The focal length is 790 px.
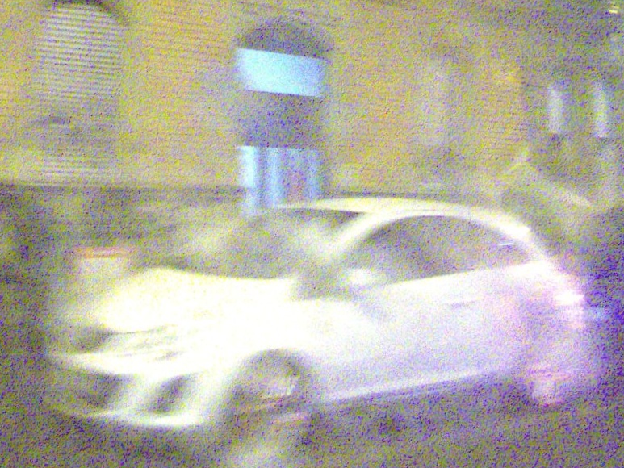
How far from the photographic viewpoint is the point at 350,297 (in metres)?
4.96

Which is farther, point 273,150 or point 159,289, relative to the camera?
point 273,150

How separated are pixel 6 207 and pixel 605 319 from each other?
5669mm

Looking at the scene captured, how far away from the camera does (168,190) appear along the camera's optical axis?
28.4 feet

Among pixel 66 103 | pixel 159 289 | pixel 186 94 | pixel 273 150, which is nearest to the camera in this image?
pixel 159 289

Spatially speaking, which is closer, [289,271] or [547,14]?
[289,271]

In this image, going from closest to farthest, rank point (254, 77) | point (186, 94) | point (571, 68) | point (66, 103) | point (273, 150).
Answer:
1. point (66, 103)
2. point (186, 94)
3. point (273, 150)
4. point (254, 77)
5. point (571, 68)

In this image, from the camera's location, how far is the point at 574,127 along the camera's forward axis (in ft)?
46.6

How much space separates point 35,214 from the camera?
6706mm

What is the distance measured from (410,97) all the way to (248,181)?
9.81 ft

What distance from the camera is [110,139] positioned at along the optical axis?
847 centimetres

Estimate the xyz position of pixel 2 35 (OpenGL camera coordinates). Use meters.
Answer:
(-3.02, 1.87, -7.34)

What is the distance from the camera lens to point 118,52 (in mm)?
8439

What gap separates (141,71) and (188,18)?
35.4 inches

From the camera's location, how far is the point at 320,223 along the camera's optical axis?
5.17 meters

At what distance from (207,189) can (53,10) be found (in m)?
2.56

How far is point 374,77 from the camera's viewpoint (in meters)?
10.9

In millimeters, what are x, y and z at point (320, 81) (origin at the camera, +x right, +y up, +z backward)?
(89, 1903, -10512)

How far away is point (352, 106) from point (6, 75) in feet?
15.6

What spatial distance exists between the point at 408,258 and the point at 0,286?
13.6 feet

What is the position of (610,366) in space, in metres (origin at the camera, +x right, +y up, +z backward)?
(2.60, -1.13, -7.93)

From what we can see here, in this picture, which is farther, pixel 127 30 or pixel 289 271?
pixel 127 30

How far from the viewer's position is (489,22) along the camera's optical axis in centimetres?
1251
